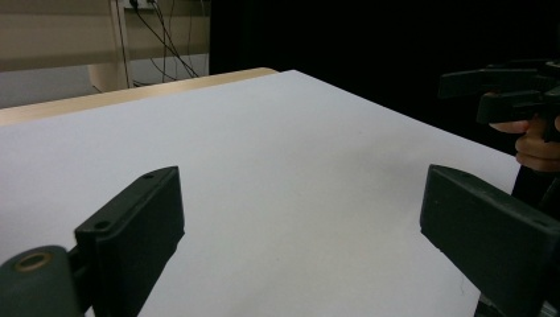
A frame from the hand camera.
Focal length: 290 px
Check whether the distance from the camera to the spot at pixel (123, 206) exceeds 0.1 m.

nope

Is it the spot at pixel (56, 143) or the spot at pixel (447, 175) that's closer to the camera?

the spot at pixel (447, 175)

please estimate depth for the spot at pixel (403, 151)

0.457 m

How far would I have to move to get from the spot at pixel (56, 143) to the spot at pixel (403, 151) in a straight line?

0.488 m

